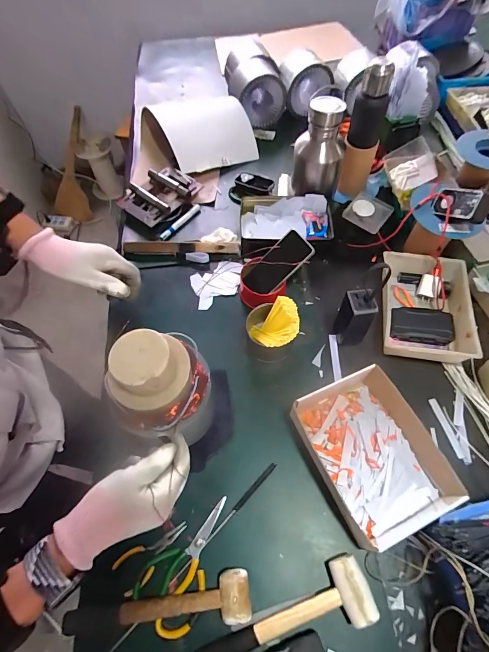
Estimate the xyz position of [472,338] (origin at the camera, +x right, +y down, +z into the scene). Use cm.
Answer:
(44.9, 2.4, 67.2)

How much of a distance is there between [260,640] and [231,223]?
824 mm

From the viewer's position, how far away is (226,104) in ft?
3.35

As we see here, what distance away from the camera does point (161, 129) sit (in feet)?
3.35

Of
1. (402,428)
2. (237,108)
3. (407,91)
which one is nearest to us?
(402,428)

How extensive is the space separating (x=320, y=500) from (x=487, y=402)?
0.35 metres

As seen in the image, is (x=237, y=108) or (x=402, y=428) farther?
(x=237, y=108)

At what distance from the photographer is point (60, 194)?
2.10 metres

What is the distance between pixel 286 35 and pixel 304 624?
185.2 cm

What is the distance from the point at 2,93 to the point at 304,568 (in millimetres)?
2715

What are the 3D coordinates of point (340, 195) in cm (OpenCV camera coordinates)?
(26.7, -36.3, 95.0)

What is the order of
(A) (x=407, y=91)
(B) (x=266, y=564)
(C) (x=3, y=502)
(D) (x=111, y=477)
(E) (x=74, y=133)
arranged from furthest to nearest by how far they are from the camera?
(E) (x=74, y=133) > (A) (x=407, y=91) > (B) (x=266, y=564) > (C) (x=3, y=502) > (D) (x=111, y=477)

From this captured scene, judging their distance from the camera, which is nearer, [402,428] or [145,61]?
[402,428]

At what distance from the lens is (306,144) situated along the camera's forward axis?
798mm

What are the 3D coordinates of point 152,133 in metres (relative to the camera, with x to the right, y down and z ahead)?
(-0.282, -0.589, 1.045)

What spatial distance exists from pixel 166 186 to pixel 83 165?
58.48 inches

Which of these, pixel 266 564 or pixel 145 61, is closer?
pixel 266 564

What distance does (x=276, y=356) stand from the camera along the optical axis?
71.6 centimetres

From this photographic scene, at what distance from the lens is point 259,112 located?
42.77 inches

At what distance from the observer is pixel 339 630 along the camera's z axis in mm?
499

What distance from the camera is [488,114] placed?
3.145ft

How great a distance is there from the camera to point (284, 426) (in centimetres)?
63.6

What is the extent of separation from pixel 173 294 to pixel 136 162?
54.5cm
